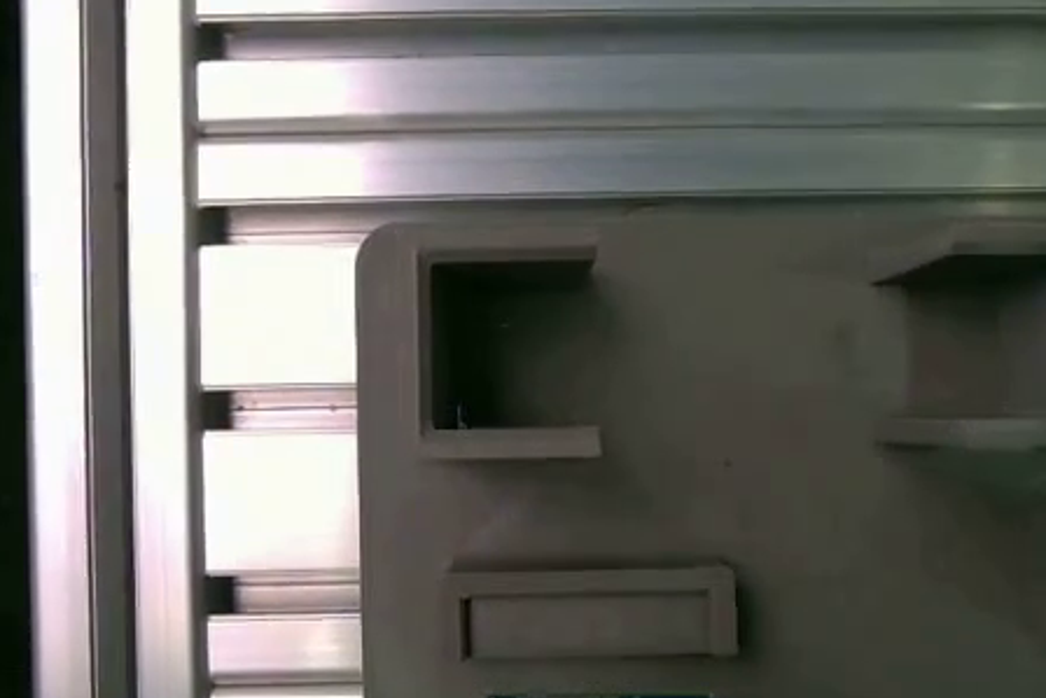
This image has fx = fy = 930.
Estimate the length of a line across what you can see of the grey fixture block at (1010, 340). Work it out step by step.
Actual size ≈ 3.8 cm
Edges: (1007, 226), (1013, 447)
Size in pixels = √((1013 - 1007)² + (447 - 226)²) = 221 px
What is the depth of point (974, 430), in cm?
15.6
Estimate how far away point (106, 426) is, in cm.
19.9
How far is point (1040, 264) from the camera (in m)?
0.17
